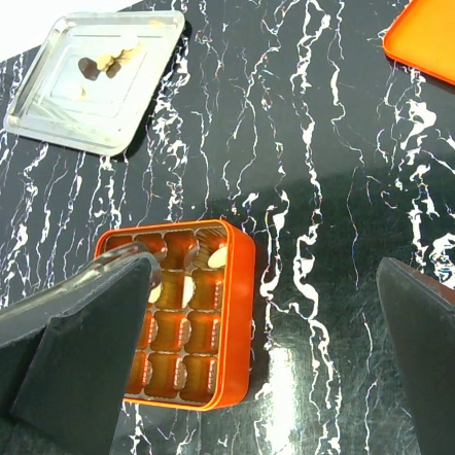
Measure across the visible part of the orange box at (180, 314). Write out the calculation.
True size ≈ 18.8 cm
Edges: (172, 223), (190, 408)
Apparent size = sqrt((190 - 172)^2 + (408 - 223)^2) = 186 px
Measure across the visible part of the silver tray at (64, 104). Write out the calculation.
True size ≈ 25.5 cm
Edges: (60, 144), (122, 13)
Apparent size = sqrt((122 - 60)^2 + (144 - 13)^2) = 145 px
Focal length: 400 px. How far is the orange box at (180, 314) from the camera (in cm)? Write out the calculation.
Distance = focal length * true size / apparent size = 400 * 18.8 / 186 = 40.4 cm
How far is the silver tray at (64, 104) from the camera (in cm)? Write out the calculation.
Distance = focal length * true size / apparent size = 400 * 25.5 / 145 = 70.3 cm
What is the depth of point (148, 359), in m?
0.42
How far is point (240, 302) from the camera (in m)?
0.41
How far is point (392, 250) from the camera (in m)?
0.39
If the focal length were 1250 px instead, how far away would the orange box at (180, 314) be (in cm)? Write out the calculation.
Distance = focal length * true size / apparent size = 1250 * 18.8 / 186 = 126.3 cm
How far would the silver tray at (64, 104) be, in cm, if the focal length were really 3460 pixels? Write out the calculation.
Distance = focal length * true size / apparent size = 3460 * 25.5 / 145 = 608.5 cm
